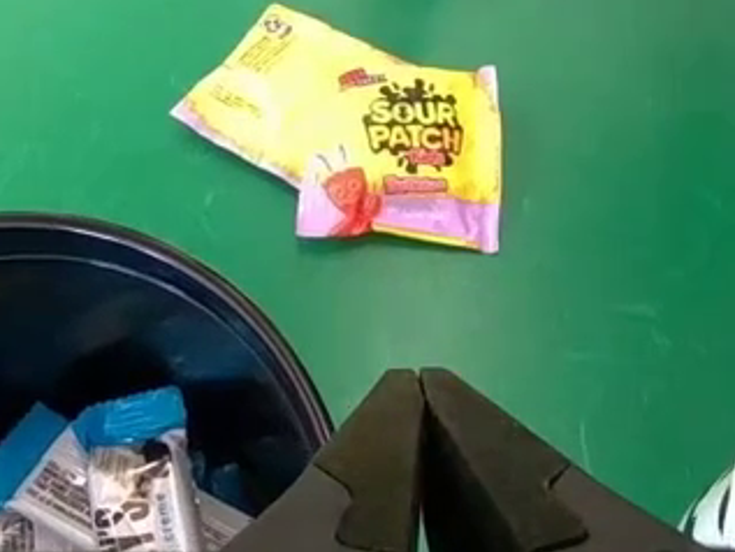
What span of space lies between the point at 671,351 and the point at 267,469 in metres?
0.154

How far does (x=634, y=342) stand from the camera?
0.908 feet

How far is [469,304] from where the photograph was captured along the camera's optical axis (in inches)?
11.07

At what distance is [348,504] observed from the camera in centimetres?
6.6

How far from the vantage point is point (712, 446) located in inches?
10.28

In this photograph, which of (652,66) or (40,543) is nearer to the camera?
(40,543)

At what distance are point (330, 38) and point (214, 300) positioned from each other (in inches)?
7.68

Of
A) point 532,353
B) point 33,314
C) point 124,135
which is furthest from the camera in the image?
point 124,135

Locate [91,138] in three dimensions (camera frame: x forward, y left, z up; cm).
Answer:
(30.8, 11.4, 5.7)

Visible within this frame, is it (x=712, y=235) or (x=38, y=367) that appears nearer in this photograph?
(x=38, y=367)

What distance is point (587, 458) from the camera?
0.848ft

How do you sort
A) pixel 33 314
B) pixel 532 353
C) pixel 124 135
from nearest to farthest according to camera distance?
pixel 33 314
pixel 532 353
pixel 124 135

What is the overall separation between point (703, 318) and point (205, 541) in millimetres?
194

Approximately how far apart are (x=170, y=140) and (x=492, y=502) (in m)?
0.268

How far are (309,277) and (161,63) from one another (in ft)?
0.401

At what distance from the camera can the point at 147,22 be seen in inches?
13.20

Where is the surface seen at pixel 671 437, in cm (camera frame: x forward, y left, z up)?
(26.2, -10.5, -5.6)

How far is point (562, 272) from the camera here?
28.8 cm

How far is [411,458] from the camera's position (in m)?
0.076

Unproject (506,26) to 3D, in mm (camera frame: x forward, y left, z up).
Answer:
(339, -63, 113)

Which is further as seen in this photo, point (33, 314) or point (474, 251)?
point (474, 251)

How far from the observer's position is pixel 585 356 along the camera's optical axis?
274mm

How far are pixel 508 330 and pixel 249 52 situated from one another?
160 mm
